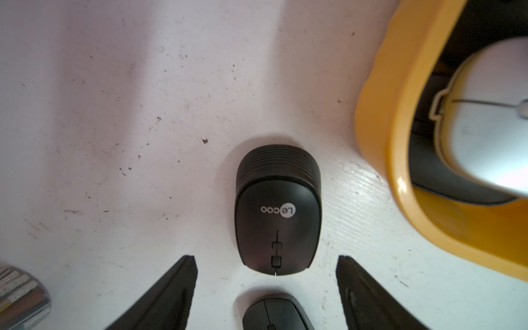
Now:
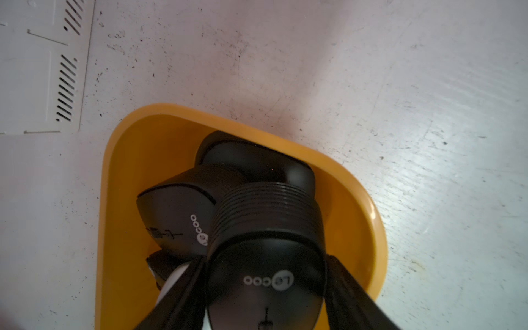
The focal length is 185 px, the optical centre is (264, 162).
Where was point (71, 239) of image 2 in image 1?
[128, 32]
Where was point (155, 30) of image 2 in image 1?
out of view
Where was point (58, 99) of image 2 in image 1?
out of view
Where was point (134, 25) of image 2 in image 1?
out of view
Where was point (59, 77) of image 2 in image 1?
out of view
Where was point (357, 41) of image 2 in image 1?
out of view
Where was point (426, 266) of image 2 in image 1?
out of view
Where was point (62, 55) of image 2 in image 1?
out of view
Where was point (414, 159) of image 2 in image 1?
out of view
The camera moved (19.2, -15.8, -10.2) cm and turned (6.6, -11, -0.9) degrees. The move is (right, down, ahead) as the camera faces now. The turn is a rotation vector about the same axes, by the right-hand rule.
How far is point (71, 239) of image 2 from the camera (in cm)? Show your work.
Same point in image 1: (128, 32)
Lens distortion: small, but non-square pixels can throw off triangulation
Depth by eye ≈ 24.0 cm
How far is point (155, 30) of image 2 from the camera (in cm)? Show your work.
Same point in image 1: out of view, so can't triangulate
Depth by eye ≈ 15.9 cm
